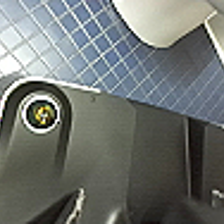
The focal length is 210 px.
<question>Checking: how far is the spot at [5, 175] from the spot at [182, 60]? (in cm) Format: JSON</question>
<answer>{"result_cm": 70.7}</answer>
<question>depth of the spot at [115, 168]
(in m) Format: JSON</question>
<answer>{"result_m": 0.362}</answer>
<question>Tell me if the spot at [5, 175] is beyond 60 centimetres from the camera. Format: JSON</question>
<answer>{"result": false}</answer>
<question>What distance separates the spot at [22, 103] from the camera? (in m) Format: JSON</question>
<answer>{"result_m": 0.306}</answer>
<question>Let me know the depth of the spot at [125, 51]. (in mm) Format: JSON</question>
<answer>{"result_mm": 674}</answer>
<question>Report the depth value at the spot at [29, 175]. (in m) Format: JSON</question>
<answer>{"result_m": 0.295}</answer>
